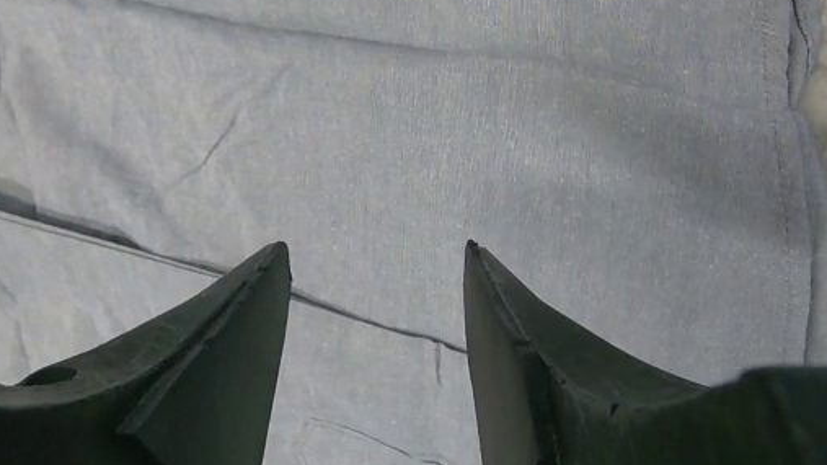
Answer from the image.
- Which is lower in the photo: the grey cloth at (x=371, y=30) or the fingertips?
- The fingertips.
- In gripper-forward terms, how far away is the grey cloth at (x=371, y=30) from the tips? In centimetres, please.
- Around 10.0 cm.
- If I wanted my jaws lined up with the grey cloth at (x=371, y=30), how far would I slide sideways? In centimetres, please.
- Left: 0.4 cm.
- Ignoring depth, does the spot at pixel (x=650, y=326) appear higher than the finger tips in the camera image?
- No.
